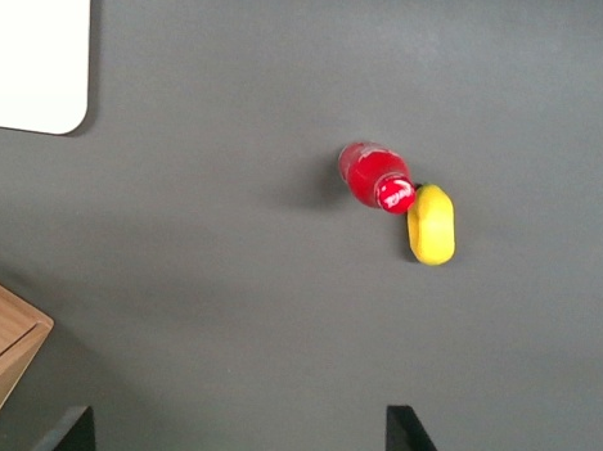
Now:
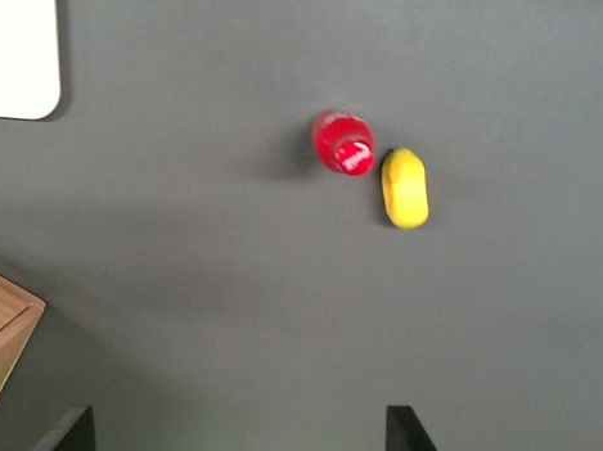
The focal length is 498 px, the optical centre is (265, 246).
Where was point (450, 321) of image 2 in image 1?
[468, 361]
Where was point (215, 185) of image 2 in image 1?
[237, 211]
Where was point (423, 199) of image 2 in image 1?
[450, 237]
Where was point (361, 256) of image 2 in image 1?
[382, 290]
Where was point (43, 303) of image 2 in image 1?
[51, 322]
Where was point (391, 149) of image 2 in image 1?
[420, 185]
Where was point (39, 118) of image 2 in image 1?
[62, 133]
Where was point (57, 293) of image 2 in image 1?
[66, 312]
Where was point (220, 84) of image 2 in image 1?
[250, 109]
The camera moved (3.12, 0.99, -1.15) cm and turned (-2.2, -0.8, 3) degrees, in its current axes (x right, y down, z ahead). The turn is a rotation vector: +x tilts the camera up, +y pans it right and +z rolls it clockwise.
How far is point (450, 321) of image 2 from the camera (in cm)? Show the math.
Same point in image 1: (468, 361)
Lens distortion: small
Corrected for the turn = (468, 361) rotated by (2.2, 0.8, -3) degrees = (480, 331)
Parallax in x = 480 - 450 = 30 px
Pixels from centre = 480 - 265 = 215 px
Depth = (focal length · move right - pixels from centre · move ahead) / parallax = (498 · 3.12 - 215 · (-1.15)) / 30 = (1553.76 - (-247.25)) / 30 = 1801.01 / 30 = 60.0 cm
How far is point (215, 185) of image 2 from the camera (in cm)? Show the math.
Same point in image 1: (237, 211)
Lens distortion: small
Corrected for the turn = (237, 211) rotated by (2.2, 0.8, -3) degrees = (242, 193)
Parallax in x = 242 - 215 = 27 px
Pixels from centre = 242 - 265 = -23 px
Depth = (focal length · move right - pixels from centre · move ahead) / parallax = (498 · 3.12 - (-23) · (-1.15)) / 27 = (1553.76 - 26.45) / 27 = 1527.31 / 27 = 56.6 cm
